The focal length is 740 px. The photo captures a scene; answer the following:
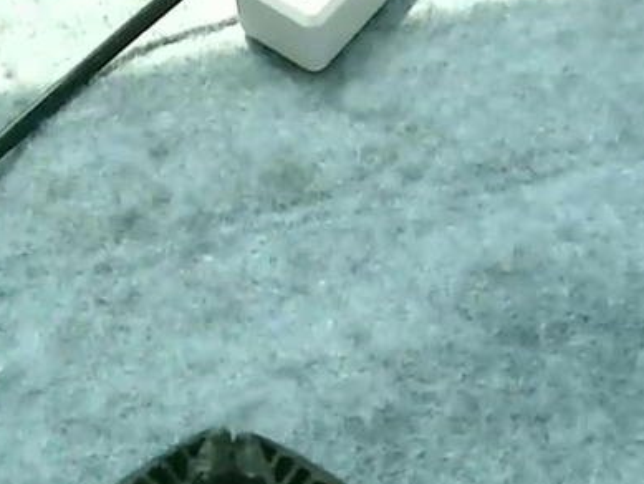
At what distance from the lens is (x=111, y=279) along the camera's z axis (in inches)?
7.21

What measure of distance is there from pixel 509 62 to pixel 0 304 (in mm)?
146

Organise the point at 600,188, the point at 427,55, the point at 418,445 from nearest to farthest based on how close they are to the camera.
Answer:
the point at 418,445, the point at 600,188, the point at 427,55

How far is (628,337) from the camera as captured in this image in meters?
0.166

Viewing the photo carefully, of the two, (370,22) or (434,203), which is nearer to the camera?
(434,203)

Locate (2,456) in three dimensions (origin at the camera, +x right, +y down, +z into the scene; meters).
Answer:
(-0.072, 0.048, 0.162)

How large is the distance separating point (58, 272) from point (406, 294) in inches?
3.41

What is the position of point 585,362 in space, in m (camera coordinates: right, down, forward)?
(0.057, 0.026, 0.164)

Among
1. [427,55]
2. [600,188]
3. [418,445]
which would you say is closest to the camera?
[418,445]

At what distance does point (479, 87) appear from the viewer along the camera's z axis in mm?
202

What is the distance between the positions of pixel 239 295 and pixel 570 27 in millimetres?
115

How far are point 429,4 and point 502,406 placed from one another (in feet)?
0.382

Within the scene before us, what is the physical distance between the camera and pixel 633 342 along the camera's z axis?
0.165 metres

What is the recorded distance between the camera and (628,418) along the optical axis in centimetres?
15.9

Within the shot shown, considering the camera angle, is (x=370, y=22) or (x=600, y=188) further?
(x=370, y=22)

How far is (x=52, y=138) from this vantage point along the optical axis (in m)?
0.205

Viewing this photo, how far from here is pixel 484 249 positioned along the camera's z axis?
17.9cm

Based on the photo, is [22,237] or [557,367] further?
[22,237]

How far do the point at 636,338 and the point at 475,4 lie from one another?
0.104 m

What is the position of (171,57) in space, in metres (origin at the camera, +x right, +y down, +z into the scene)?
(-0.043, -0.052, 0.215)

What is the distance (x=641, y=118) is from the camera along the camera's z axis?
0.193m

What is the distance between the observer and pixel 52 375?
171 mm

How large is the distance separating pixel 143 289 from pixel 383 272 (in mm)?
59
